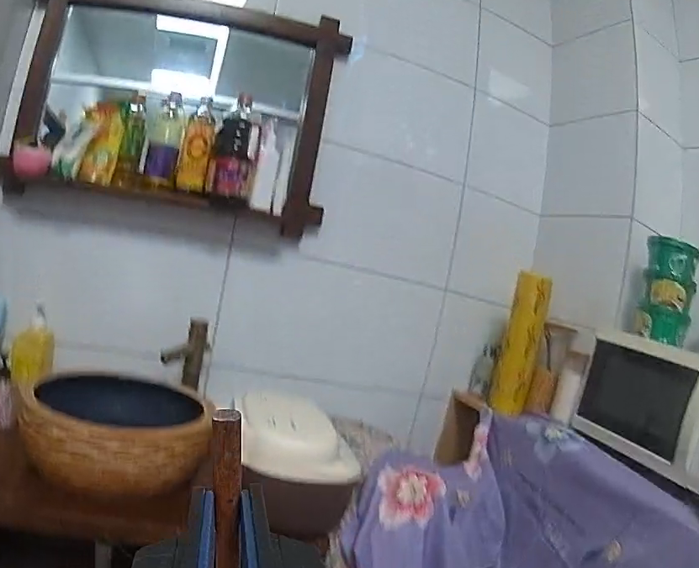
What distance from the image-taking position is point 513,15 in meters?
1.465

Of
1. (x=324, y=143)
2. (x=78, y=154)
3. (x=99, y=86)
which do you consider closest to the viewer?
(x=78, y=154)

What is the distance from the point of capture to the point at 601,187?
4.275ft

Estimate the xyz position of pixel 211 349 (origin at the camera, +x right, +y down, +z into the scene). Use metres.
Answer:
(-0.328, 0.154, 1.193)

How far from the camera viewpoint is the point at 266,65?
1.203 m

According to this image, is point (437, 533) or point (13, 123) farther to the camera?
point (13, 123)

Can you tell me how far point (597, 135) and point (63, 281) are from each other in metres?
1.466

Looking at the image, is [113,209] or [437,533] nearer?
[437,533]

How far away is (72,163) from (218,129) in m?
0.324

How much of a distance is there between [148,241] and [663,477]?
4.049 ft

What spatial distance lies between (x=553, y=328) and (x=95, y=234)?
3.797 ft

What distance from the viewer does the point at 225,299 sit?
1.199m

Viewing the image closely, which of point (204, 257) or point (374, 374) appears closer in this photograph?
point (204, 257)

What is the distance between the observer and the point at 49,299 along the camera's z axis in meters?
1.041

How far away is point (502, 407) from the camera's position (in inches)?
49.66

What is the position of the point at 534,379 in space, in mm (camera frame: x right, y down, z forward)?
(495, 228, 1285)

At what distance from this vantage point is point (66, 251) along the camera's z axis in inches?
41.46

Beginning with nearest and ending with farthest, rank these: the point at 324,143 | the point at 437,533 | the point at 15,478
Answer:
the point at 15,478
the point at 437,533
the point at 324,143

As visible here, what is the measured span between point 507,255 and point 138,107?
1069mm

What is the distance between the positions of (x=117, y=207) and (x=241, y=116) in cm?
35.2

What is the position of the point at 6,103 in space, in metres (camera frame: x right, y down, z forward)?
(-0.757, -0.463, 0.961)

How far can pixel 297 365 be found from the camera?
4.190 feet

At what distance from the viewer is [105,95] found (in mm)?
1070
